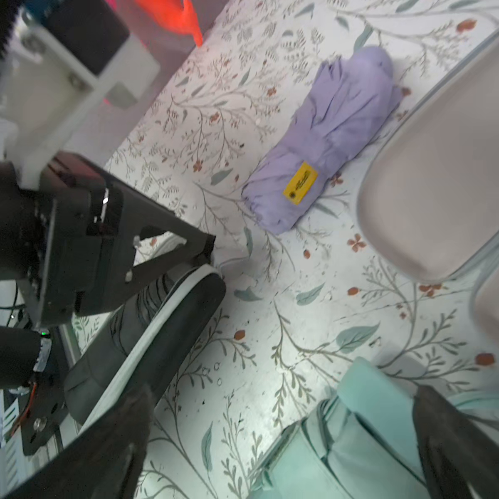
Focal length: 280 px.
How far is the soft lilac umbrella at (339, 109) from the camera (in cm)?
22.0
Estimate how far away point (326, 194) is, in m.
0.250
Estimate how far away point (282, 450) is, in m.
0.158
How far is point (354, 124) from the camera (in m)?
0.221
